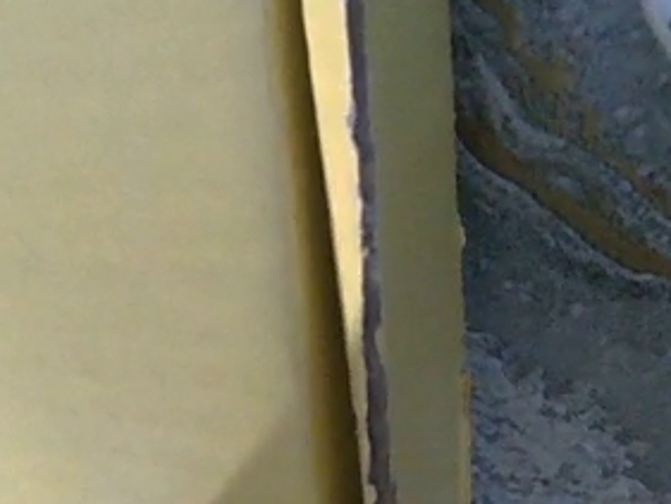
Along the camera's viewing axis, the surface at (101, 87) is 0.085 metres out.
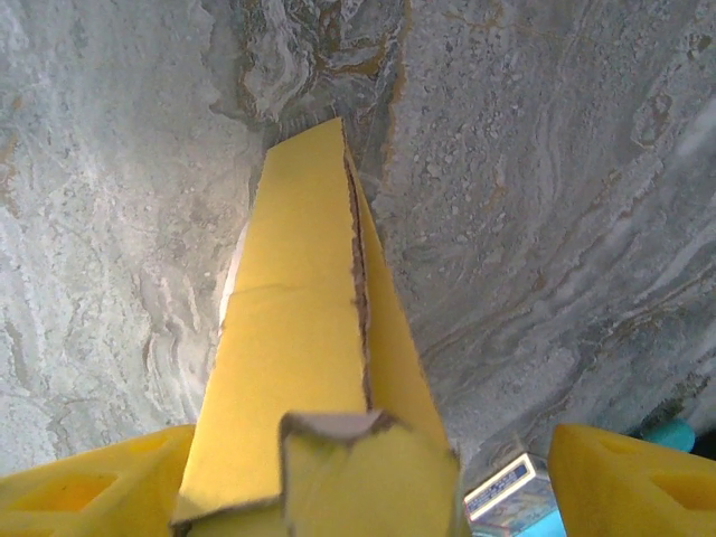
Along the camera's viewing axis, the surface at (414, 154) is 0.174 metres out.
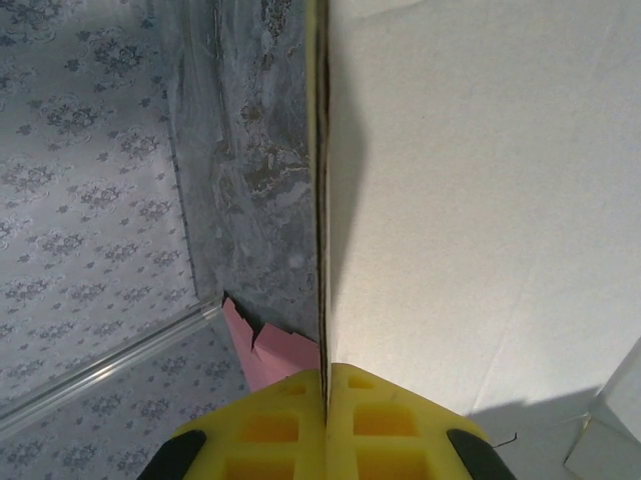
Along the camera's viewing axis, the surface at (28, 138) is 0.419 metres out.
